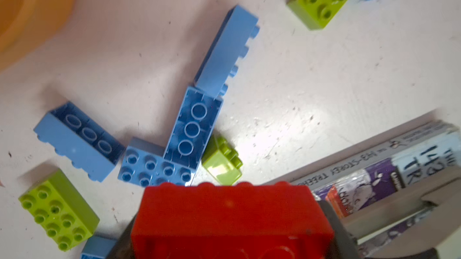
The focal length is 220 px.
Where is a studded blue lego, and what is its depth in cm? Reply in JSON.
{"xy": [66, 129], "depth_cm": 16.8}
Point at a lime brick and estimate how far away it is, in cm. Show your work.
Location: (57, 206)
Endpoints: (37, 183), (83, 241)
Size in the image = √((83 − 37)² + (241 − 183)²) = 74 px
Real size ≈ 6.5 cm
Distance from the camera = focal length × real size ÷ size in the image = 220 × 6.5 ÷ 74 = 19.3 cm
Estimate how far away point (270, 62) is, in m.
0.199
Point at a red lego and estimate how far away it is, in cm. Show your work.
Location: (239, 238)
Endpoints: (131, 240), (333, 235)
Size in the image = √((333 − 131)² + (240 − 235)²) = 202 px
Real size ≈ 6.4 cm
Distance from the camera = focal length × real size ÷ size in the image = 220 × 6.4 ÷ 202 = 7.0 cm
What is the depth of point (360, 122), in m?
0.218
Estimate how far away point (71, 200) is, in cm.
20.2
